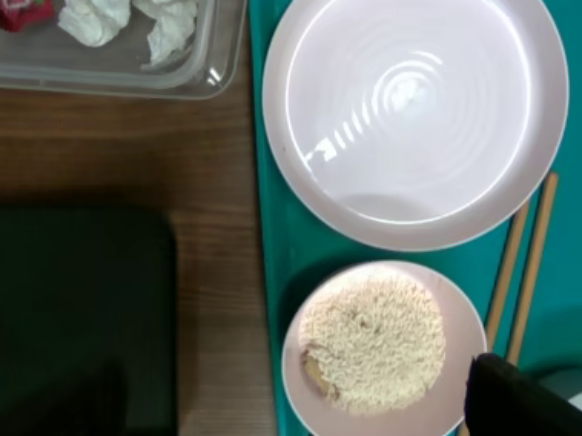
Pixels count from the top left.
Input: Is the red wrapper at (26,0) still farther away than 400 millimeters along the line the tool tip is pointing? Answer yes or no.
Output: No.
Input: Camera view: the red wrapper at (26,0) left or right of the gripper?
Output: In the photo, the red wrapper at (26,0) is found to the left of the gripper.
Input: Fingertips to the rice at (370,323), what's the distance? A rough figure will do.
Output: The separation between the fingertips and the rice at (370,323) measures 231 millimeters.
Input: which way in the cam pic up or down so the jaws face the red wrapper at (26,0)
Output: To face the red wrapper at (26,0) head-on, the arm should shift in its camera frame up.
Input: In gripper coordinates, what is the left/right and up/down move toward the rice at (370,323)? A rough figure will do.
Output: The alignment correction needed for the rice at (370,323) in the tool frame is 46 millimeters to the right and 139 millimeters down.
